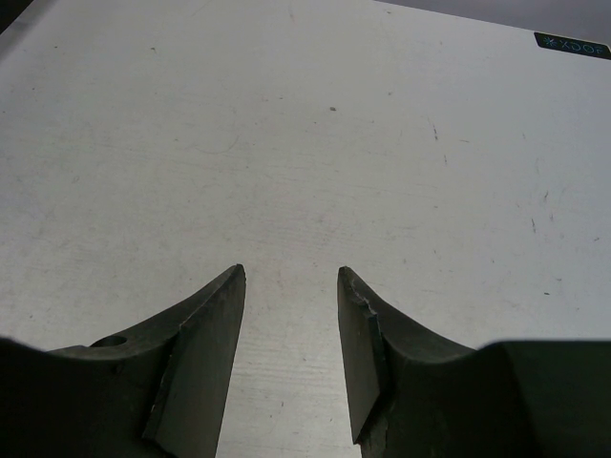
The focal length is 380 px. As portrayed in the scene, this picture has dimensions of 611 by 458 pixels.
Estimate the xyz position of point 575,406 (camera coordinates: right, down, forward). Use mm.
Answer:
(22, 14, 30)

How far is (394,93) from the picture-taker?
0.420m

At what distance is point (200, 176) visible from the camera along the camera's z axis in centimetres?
33.6

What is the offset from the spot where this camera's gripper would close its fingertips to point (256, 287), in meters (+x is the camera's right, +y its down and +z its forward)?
(-0.032, 0.025, 0.144)

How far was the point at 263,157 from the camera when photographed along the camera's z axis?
35.4 cm

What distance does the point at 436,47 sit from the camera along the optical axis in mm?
473

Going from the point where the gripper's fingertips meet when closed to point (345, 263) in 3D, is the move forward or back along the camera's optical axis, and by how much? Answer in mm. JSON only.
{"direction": "forward", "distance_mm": 163}

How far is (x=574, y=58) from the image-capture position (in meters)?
0.500

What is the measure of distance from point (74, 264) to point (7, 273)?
0.152 feet

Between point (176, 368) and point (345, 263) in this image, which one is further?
point (345, 263)

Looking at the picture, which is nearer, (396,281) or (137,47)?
(396,281)

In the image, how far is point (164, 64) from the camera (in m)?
0.398

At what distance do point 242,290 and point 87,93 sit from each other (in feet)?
1.071

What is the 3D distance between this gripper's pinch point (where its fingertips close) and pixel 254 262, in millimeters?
158

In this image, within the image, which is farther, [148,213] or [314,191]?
[314,191]

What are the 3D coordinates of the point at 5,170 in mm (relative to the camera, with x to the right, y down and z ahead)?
(-256, -55, 314)

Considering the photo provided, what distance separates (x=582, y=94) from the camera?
0.465 m

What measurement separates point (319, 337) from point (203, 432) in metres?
0.194

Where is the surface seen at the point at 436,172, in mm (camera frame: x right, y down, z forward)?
(131, -62, 373)

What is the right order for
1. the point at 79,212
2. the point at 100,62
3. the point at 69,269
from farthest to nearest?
the point at 100,62 → the point at 79,212 → the point at 69,269

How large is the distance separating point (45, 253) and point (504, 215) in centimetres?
40.0

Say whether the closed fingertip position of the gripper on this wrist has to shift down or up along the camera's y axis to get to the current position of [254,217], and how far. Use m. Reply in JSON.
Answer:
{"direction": "up", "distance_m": 0.032}

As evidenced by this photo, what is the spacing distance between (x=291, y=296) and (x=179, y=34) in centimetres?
33.3

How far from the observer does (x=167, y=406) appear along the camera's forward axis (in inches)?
2.67

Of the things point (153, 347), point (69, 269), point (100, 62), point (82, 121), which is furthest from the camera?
point (100, 62)

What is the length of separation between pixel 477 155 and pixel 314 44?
22.9cm

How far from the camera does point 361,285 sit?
0.392 ft
